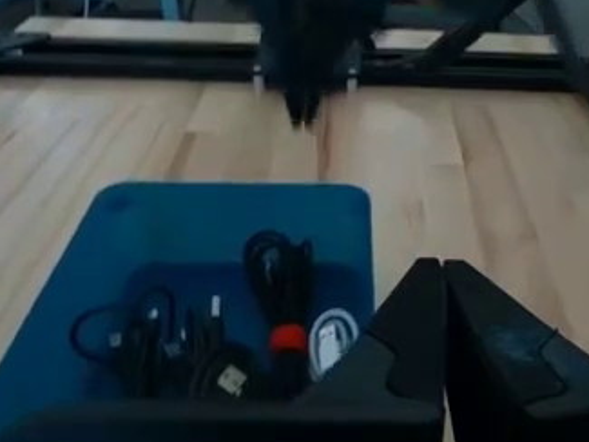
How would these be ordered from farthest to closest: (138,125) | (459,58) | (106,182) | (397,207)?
(459,58), (138,125), (106,182), (397,207)

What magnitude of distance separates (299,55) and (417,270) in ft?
0.687

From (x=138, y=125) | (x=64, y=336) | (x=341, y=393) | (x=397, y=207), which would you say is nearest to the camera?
(x=341, y=393)

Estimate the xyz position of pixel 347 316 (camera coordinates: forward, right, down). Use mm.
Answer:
(378, 35, 61)

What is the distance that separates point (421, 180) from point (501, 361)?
484 mm

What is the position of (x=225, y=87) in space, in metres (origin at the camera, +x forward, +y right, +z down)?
(0.697, -0.077, -0.155)

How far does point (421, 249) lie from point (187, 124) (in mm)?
296

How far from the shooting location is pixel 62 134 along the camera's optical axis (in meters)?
0.621

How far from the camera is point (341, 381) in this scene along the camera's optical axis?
0.065m

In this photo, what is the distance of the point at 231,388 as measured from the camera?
0.335 metres

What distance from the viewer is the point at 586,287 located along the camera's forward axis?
0.422 m

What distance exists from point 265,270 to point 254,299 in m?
0.021

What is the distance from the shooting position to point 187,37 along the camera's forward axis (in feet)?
2.705

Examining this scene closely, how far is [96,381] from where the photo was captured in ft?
1.247

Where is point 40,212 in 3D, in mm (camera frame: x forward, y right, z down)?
(521, -204, -8)

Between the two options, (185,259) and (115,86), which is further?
(115,86)

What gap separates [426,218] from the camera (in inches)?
19.44

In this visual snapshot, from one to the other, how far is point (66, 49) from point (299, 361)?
57.1 cm

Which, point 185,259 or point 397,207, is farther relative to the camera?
point 397,207

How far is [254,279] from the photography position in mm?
426

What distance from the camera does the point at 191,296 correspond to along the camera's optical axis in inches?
17.07
